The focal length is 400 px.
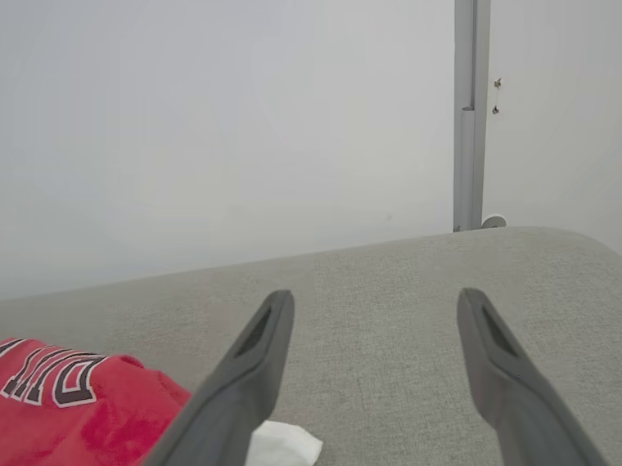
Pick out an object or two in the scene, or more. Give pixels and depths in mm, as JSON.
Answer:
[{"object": "garment", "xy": [7, 420], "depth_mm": 243}, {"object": "vertical metal strip", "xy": [470, 85], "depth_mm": 584}]

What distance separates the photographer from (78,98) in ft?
1.759

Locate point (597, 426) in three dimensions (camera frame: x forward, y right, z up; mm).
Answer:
(225, 174, -119)

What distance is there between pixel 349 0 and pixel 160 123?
289mm

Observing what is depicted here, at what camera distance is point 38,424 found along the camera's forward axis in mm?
236

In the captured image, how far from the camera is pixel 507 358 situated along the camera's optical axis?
7.8 cm

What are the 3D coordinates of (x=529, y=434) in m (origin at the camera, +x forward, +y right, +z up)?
(0.065, 0.037, -0.035)

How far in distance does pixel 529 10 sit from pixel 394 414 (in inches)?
23.59

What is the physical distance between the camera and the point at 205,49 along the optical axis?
0.520 m

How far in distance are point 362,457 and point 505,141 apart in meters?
0.579

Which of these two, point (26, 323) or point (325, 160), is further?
point (325, 160)

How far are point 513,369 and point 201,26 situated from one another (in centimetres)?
54.2

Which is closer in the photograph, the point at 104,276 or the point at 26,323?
the point at 26,323

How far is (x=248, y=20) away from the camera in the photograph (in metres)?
0.508

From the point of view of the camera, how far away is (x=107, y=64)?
20.52 inches

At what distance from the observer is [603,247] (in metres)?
0.403

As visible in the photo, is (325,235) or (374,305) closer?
(374,305)

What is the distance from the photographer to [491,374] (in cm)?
7.8
